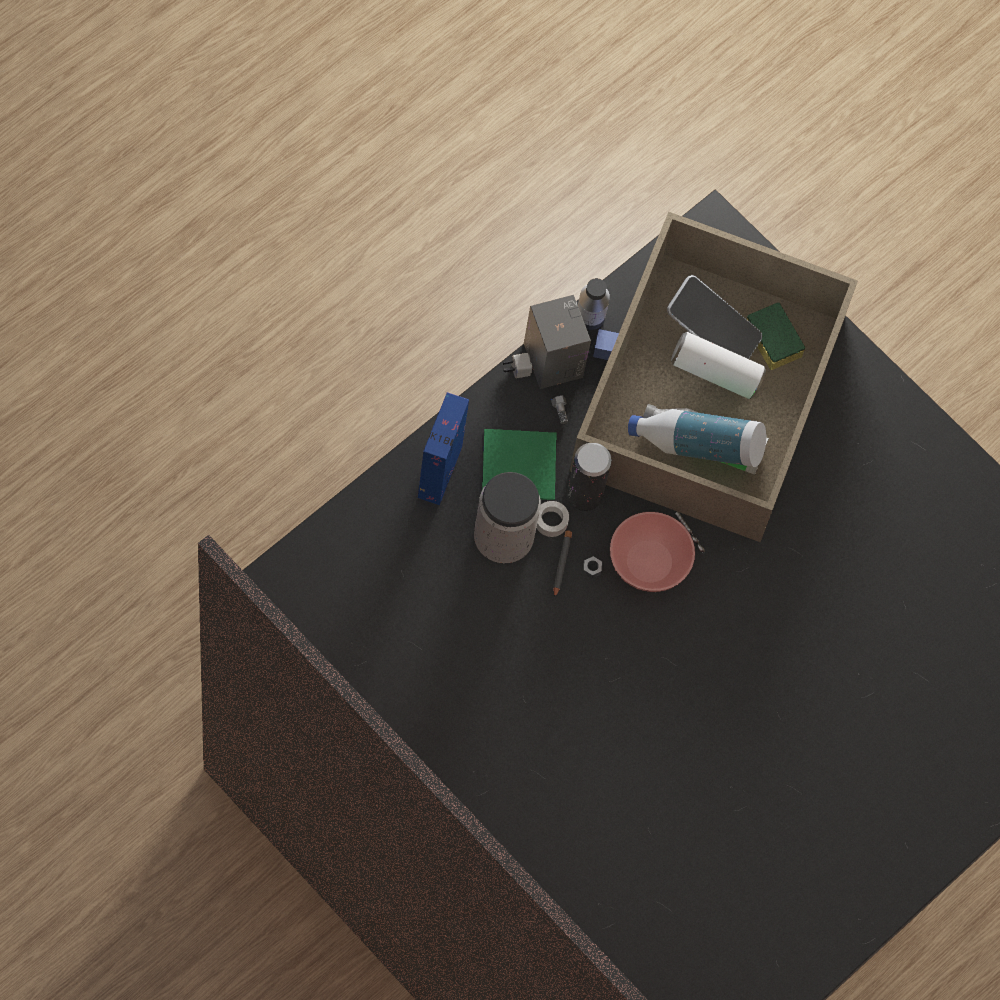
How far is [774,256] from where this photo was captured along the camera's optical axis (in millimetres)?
5095

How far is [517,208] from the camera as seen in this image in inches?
240.55

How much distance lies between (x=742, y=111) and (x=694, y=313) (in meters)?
1.23

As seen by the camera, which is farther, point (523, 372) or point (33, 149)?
point (33, 149)

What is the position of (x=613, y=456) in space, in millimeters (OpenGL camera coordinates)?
(164, 63, -4965)

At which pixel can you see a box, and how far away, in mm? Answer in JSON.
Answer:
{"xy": [443, 448], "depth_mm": 4881}

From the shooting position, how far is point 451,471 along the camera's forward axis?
5030 millimetres

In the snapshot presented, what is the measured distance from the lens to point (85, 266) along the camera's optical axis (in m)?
6.00

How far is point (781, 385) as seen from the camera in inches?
202.42

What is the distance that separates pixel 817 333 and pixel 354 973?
1.29 metres

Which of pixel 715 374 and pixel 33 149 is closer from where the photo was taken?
pixel 715 374

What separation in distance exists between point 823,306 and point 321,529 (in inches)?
32.98

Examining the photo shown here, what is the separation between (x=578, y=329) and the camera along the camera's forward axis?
16.456 ft

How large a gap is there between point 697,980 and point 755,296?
42.16 inches

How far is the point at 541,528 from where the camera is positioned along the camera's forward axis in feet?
16.43

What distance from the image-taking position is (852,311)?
6.08 m

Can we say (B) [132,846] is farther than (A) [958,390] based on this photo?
No

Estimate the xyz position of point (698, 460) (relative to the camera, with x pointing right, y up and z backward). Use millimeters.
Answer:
(294, 58, -5083)
